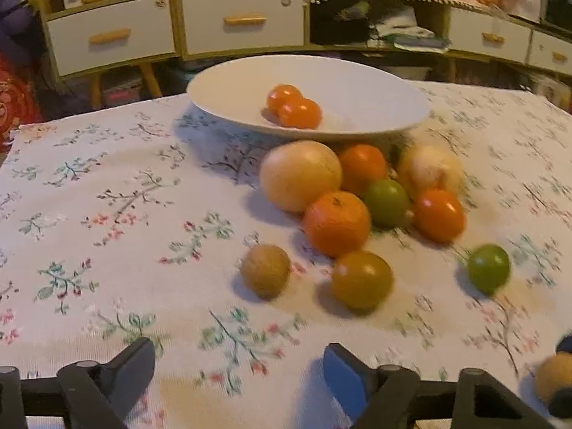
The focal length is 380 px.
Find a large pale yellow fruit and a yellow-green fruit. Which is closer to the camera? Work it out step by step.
Large pale yellow fruit: at (299, 171), depth ≈ 21.0 cm
Yellow-green fruit: at (265, 266), depth ≈ 17.9 cm
Depths: 17.9 < 21.0
Closer: yellow-green fruit
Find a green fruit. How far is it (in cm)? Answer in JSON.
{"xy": [489, 263], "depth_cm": 17.4}
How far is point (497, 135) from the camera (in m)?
0.315
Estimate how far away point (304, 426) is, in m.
0.139
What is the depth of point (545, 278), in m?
0.179
